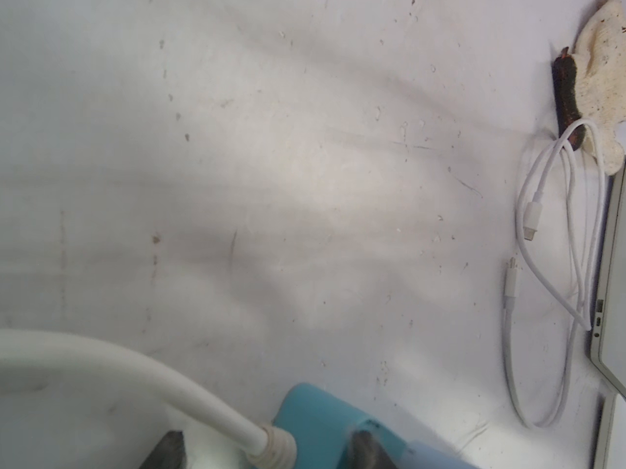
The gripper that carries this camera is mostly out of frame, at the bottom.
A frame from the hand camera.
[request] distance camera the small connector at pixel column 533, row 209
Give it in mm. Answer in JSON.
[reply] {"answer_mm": 230}
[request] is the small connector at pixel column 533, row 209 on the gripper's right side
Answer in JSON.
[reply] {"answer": true}
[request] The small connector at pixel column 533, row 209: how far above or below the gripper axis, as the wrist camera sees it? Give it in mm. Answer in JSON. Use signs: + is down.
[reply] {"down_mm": -17}
